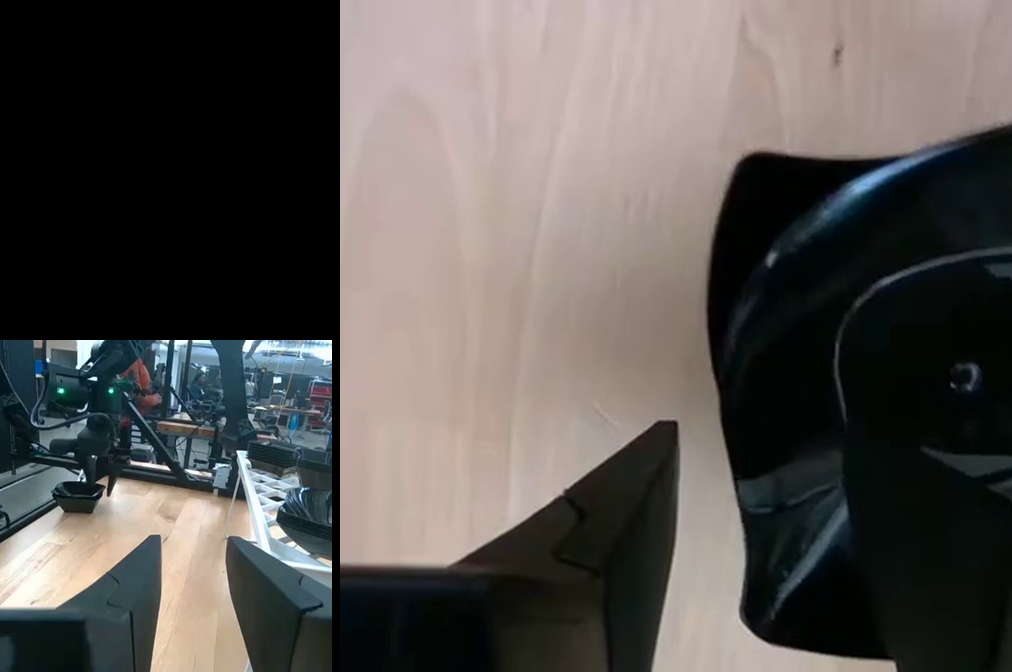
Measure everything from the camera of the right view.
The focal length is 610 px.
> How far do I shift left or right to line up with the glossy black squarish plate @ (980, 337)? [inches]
1.5 in right
